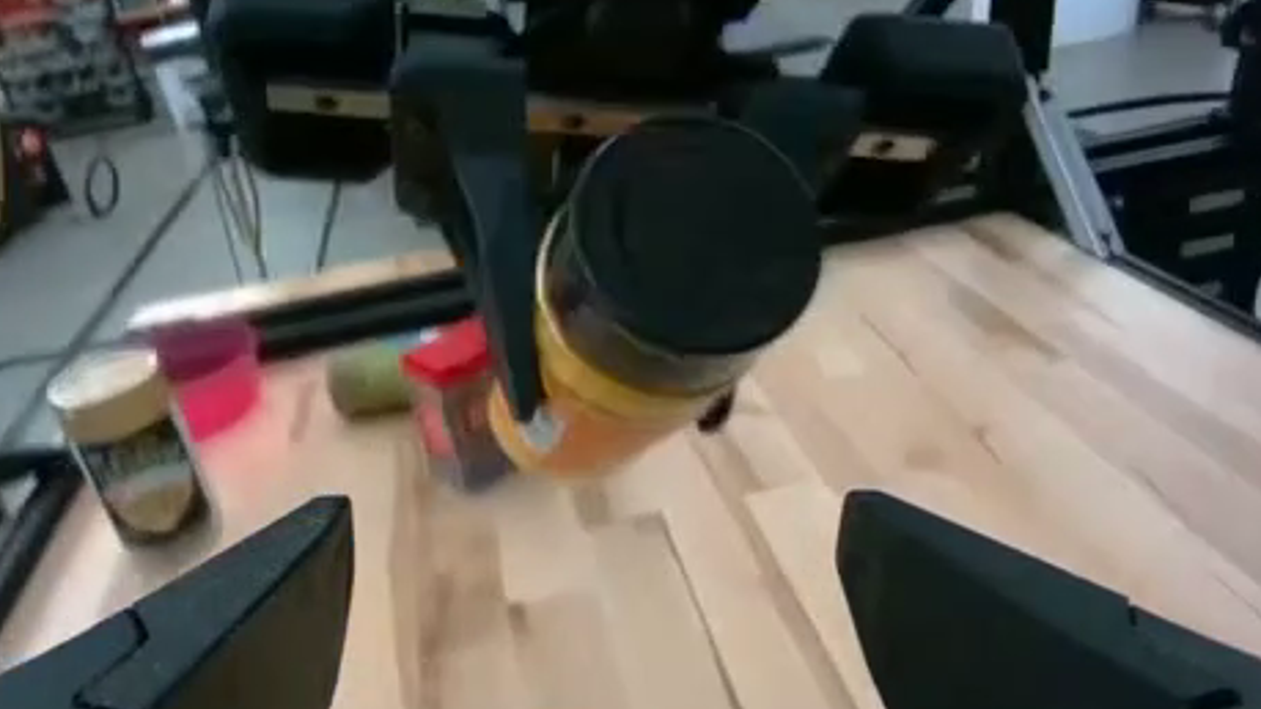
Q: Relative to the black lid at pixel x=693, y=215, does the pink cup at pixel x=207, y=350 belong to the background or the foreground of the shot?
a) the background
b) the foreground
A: a
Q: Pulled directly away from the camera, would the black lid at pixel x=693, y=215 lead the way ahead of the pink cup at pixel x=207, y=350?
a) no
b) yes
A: a
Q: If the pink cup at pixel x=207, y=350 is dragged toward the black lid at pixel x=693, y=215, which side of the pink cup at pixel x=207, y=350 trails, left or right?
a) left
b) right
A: a
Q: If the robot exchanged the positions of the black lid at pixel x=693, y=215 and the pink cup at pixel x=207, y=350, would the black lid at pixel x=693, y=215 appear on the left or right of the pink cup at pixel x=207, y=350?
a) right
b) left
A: b
